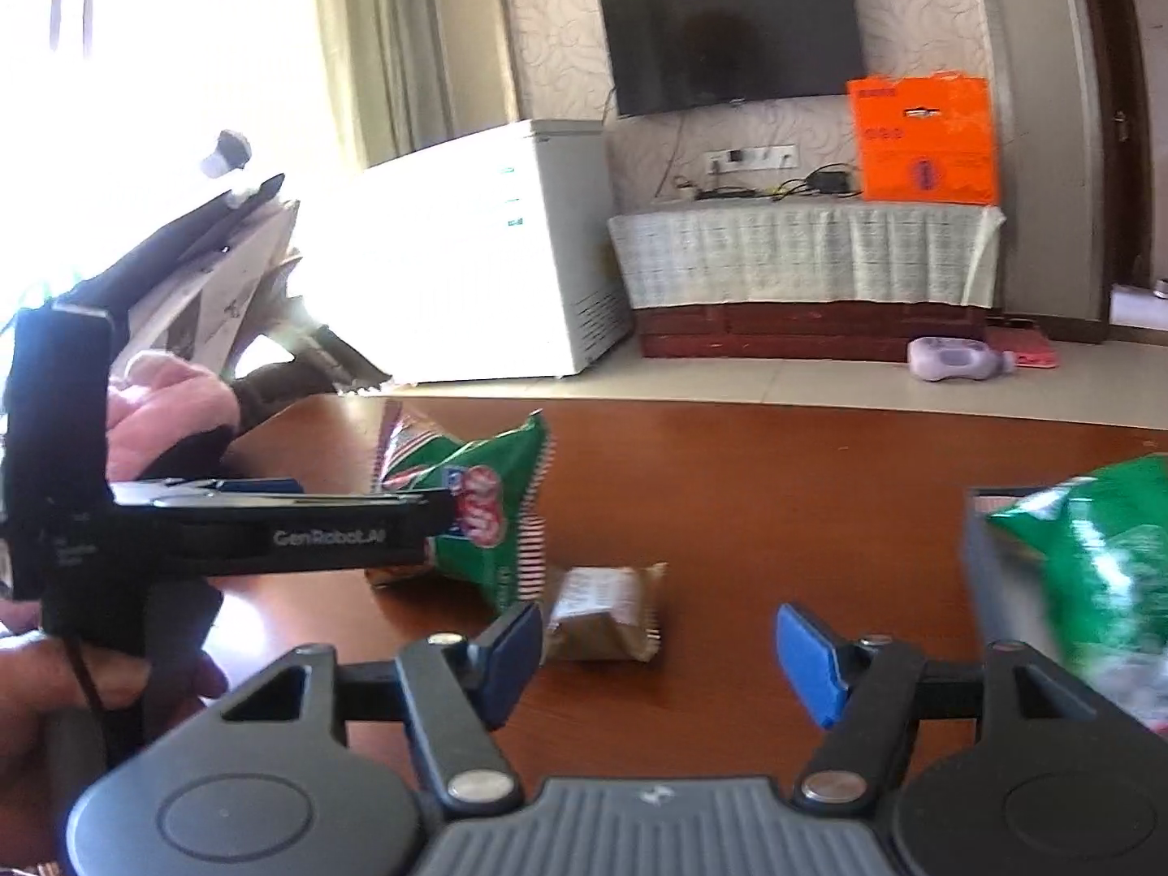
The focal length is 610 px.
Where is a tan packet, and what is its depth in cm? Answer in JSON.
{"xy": [607, 610], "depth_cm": 24.9}
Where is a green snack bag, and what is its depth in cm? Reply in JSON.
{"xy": [494, 547], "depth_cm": 27.8}
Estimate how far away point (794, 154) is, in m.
1.935
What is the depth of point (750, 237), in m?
1.745
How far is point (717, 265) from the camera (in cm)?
183.4
